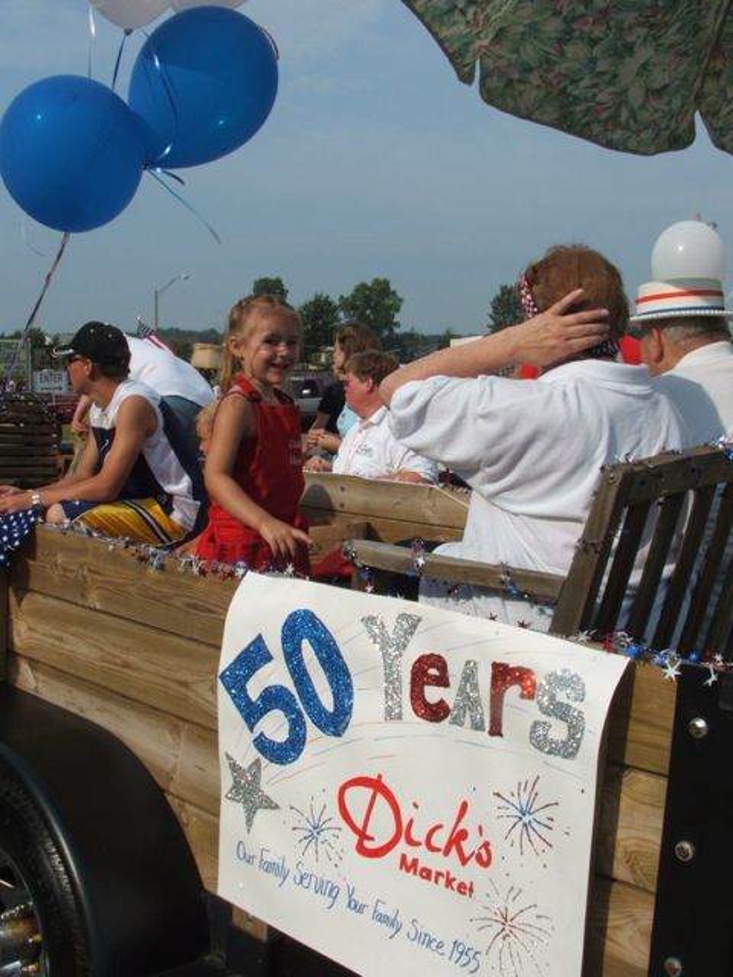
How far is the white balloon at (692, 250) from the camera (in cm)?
300.0
